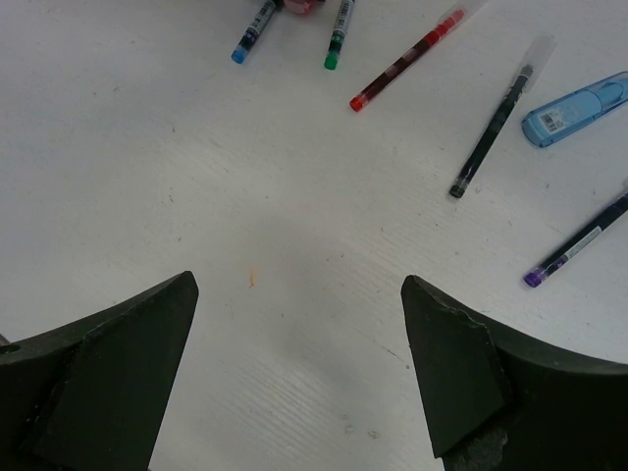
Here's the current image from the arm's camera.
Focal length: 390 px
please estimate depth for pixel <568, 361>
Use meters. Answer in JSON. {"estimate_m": 0.069}
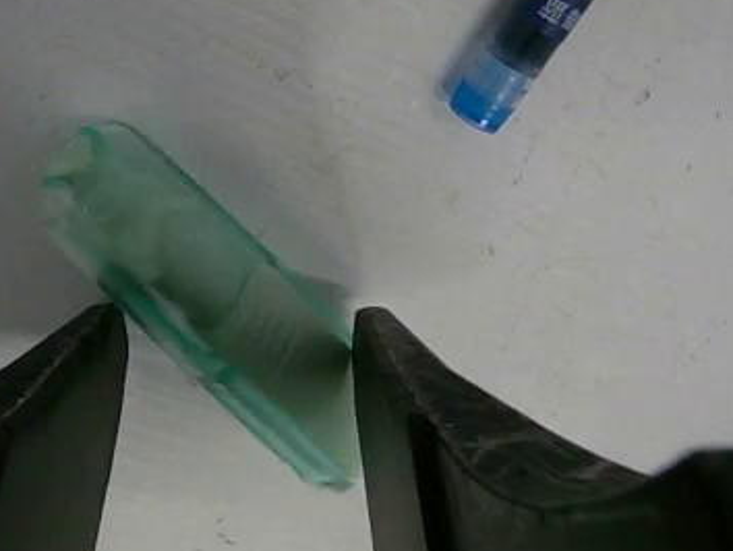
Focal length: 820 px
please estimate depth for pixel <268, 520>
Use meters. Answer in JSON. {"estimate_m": 0.199}
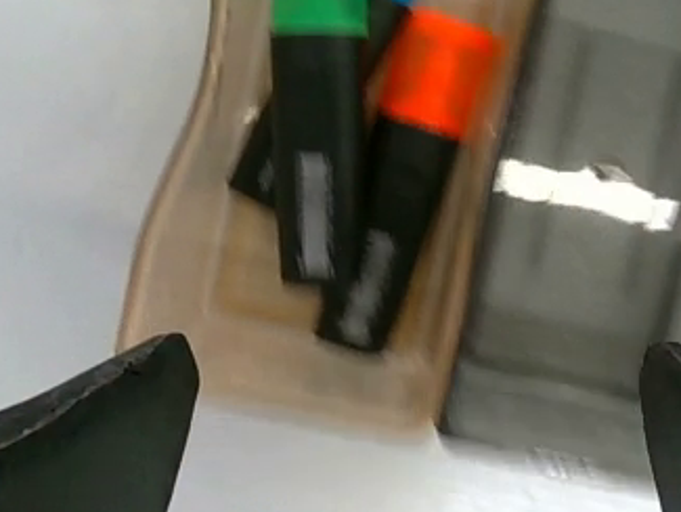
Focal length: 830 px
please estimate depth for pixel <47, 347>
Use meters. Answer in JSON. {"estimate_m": 0.277}
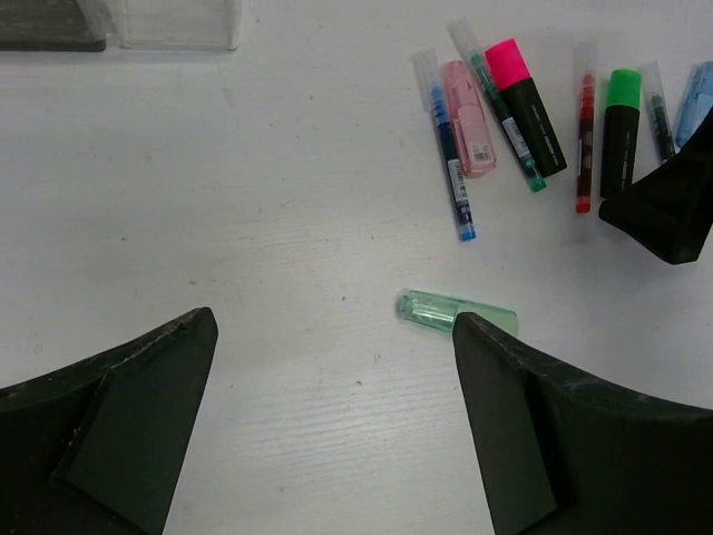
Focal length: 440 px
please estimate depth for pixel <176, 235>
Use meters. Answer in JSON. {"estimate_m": 0.267}
